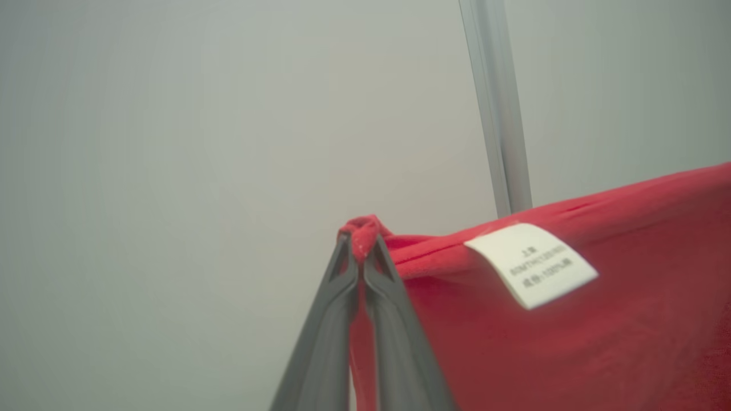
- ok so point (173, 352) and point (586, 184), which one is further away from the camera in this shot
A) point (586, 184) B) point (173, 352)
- A
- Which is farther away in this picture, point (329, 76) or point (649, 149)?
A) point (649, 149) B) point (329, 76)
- A
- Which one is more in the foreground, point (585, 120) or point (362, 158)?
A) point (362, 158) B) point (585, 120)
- A
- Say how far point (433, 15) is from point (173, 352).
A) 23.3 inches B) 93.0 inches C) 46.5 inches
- A
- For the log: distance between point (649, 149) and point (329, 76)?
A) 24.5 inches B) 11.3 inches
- A
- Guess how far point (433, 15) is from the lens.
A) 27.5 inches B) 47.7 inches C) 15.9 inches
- C
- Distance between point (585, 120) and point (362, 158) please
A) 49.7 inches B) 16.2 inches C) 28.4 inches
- B
